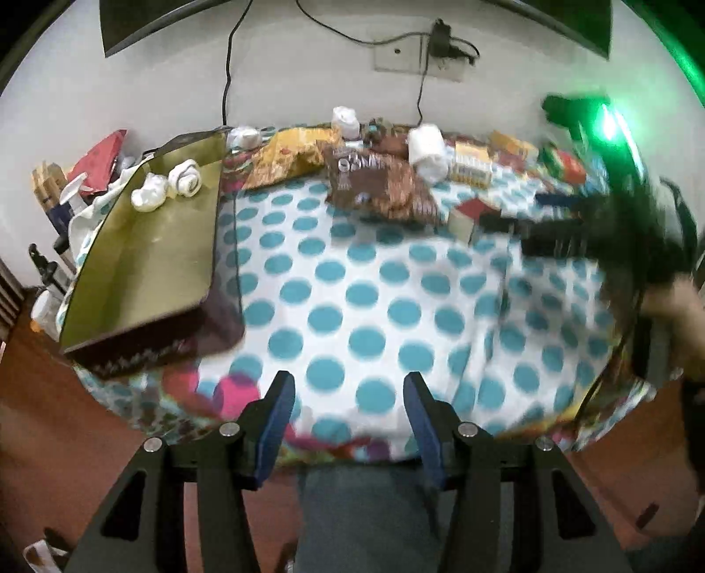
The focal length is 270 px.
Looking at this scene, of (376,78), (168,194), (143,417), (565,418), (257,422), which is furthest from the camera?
(376,78)

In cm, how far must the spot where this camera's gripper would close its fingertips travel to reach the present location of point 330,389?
3.8

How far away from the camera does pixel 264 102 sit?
0.411 m

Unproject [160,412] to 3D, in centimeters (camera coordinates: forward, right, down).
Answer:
(26.9, -24.4, 14.1)

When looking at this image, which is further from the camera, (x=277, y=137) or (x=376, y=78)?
(x=376, y=78)

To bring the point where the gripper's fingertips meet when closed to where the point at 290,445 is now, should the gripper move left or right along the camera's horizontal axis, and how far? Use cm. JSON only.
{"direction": "left", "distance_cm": 3.9}

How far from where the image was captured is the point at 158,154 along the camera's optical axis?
0.380 meters

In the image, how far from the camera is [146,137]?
424 millimetres

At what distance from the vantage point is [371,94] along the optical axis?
1.309 feet

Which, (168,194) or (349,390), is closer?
(349,390)

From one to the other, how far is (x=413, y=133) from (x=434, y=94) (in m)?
0.239

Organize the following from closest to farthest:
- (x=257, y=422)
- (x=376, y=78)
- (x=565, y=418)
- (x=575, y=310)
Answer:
(x=257, y=422) → (x=565, y=418) → (x=575, y=310) → (x=376, y=78)

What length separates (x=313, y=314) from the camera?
0.194m

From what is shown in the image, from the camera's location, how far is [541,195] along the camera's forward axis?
0.207 m

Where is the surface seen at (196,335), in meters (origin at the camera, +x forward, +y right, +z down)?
(0.152, -0.096, 0.020)

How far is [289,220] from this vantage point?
10.17 inches

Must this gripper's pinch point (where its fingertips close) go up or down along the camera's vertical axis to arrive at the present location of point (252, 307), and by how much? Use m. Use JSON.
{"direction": "up", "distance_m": 0.033}

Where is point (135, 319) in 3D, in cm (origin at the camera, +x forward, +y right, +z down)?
(18.8, -19.1, 1.3)

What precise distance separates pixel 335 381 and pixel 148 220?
0.315 meters

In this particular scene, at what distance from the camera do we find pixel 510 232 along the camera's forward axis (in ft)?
0.529

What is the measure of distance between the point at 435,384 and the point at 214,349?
0.490 feet

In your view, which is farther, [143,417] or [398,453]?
[143,417]

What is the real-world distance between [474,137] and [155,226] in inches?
22.52

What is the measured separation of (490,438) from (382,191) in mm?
207

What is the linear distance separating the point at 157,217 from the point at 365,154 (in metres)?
0.269

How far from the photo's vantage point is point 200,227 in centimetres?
25.8

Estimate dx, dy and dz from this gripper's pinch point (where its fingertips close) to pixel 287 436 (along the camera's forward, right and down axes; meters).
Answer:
(0.026, -0.039, 0.050)
